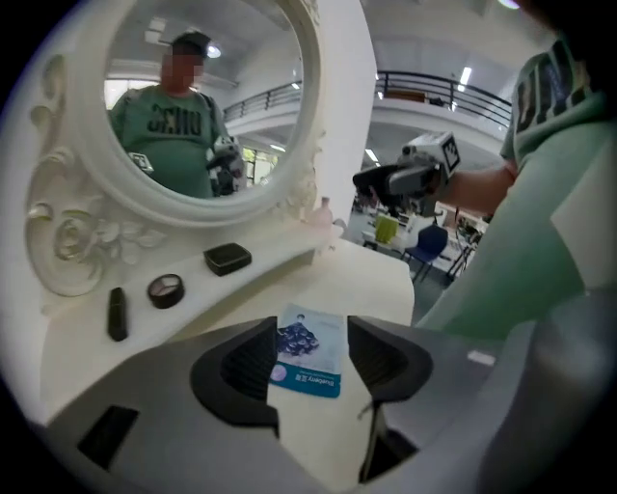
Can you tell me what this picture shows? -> A gripper's black jaws are around a blue and white packet on a white vanity table with a mirror, while a person in a green top stands beside it in a large indoor space.
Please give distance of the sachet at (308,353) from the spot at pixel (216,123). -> ~45.1 cm
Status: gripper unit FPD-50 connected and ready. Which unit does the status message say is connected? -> FPD-50
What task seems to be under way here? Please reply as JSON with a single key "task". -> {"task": "picking up or placing a flat packet on a white dressing table with a gripper"}
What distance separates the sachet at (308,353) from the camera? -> The depth is 20.3 cm.
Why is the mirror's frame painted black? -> The mirror's frame is actually white, with ornate carved decoration beside it.
